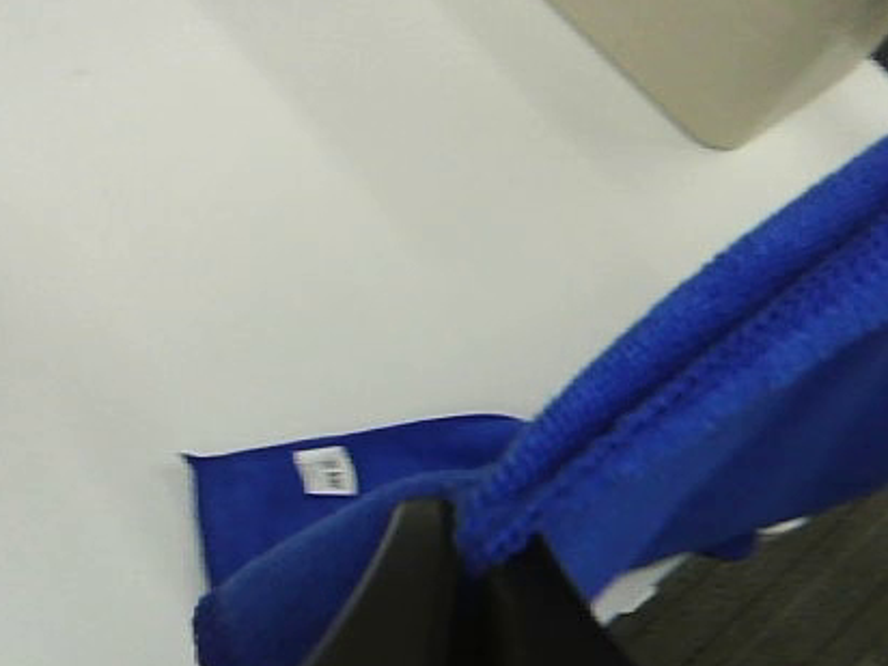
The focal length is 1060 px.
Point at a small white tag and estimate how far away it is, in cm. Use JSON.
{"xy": [324, 470], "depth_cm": 55.1}
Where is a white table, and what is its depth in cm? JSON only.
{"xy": [48, 214], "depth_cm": 59.2}
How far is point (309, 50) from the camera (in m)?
0.705
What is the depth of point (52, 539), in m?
0.505
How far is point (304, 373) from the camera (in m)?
0.581
